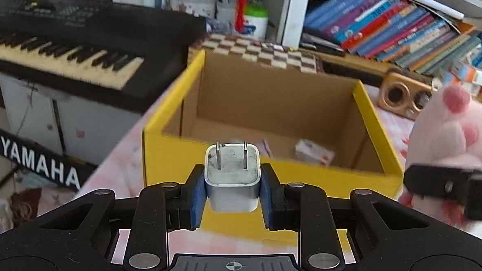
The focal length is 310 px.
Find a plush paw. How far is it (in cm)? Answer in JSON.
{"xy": [468, 138], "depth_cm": 14.2}
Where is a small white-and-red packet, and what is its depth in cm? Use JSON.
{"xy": [314, 151], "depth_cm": 41.9}
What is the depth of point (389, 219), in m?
0.079
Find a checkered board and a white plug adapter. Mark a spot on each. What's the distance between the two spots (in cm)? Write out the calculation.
Checkered board: pixel (263, 52), depth ~ 65.1 cm
White plug adapter: pixel (233, 177), depth ~ 12.3 cm
Offset in the image plane ~ 14.3 cm
Depth offset = 65.1 - 12.3 = 52.8 cm
Total distance = sqrt(offset in the image plane**2 + depth offset**2) = sqrt(14.3**2 + 52.8**2) = 54.7 cm
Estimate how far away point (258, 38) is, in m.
0.796
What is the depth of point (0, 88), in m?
1.397
